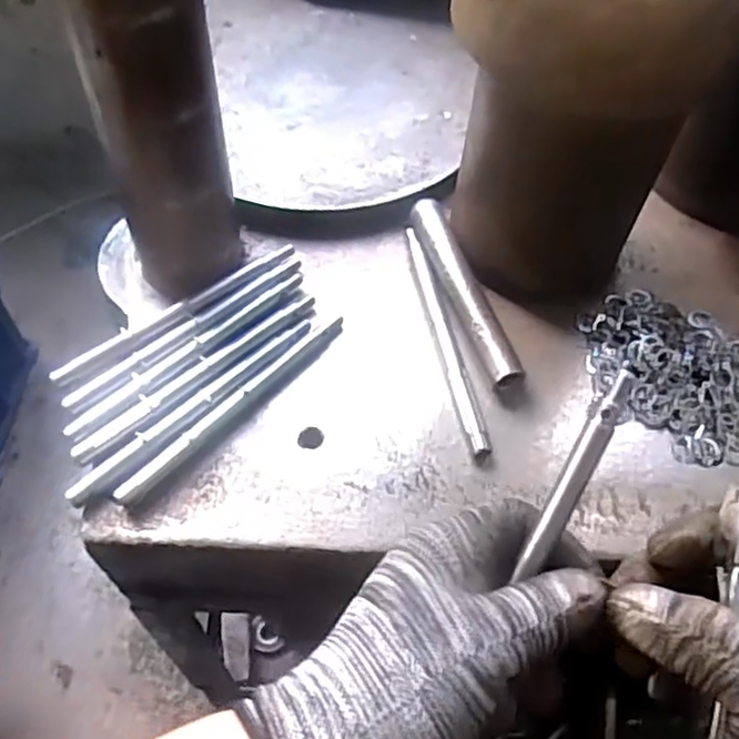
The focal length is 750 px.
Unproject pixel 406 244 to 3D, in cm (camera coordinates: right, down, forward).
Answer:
(2.4, -8.2, 49.4)

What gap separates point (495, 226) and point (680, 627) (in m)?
0.255

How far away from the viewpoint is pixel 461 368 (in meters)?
0.437

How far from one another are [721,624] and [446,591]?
9.5 cm

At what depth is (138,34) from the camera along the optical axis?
31.8 centimetres

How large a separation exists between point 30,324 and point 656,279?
2.794 feet

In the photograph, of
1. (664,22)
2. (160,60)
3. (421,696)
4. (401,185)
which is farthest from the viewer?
(401,185)

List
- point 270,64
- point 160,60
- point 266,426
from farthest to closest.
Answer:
point 270,64 → point 266,426 → point 160,60

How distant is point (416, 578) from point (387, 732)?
0.182 ft

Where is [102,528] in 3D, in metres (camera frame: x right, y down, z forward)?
(-0.137, 0.082, 0.386)

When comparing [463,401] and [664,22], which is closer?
[664,22]

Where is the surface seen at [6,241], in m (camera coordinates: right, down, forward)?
(-0.492, -0.173, 1.018)

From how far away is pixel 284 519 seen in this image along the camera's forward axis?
0.394m

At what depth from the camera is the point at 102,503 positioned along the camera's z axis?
15.50 inches

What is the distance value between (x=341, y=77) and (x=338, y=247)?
0.149 m

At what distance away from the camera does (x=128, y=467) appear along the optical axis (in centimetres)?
39.5

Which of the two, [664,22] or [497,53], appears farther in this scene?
[497,53]

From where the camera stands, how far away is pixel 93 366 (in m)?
0.425

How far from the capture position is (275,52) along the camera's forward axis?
56.8 cm

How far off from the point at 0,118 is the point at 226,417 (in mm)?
887

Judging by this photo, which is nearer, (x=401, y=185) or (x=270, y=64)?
(x=401, y=185)

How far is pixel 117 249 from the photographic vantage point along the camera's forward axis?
19.14 inches

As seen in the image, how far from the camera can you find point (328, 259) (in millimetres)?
490
